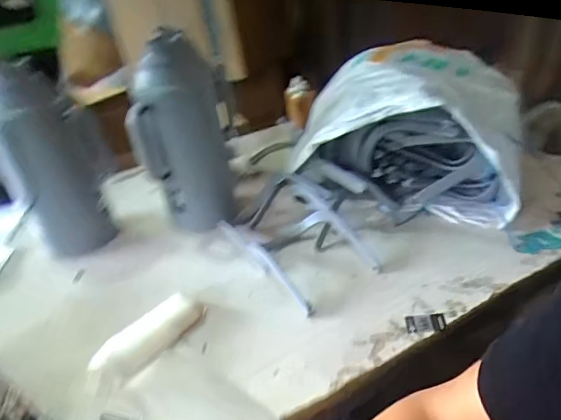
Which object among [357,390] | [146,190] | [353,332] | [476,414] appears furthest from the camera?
[146,190]

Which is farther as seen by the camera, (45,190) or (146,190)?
(146,190)

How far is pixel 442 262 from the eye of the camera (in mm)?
681

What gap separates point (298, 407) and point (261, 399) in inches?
1.83

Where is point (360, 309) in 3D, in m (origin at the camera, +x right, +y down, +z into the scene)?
(0.120, 0.147, 0.623)

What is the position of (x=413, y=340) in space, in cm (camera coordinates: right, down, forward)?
(17.8, 17.4, 55.6)

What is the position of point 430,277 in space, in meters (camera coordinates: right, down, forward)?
(0.236, 0.106, 0.654)

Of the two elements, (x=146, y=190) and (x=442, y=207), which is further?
(x=146, y=190)

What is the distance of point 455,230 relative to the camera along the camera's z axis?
75.3 cm

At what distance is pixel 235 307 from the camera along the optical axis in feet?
2.17

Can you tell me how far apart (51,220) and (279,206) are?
45.3 centimetres

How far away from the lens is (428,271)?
2.188ft

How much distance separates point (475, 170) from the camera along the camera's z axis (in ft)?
2.45

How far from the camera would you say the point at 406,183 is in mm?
791

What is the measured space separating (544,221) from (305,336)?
18.92 inches

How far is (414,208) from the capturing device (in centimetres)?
83.3

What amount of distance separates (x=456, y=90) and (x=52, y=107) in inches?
30.04

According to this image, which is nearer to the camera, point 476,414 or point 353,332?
point 476,414

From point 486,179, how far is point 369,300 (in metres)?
0.35

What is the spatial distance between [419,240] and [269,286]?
0.937ft

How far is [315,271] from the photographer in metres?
0.69

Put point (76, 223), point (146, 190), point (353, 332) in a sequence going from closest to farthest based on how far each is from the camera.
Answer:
point (353, 332) → point (76, 223) → point (146, 190)

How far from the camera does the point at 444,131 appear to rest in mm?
735
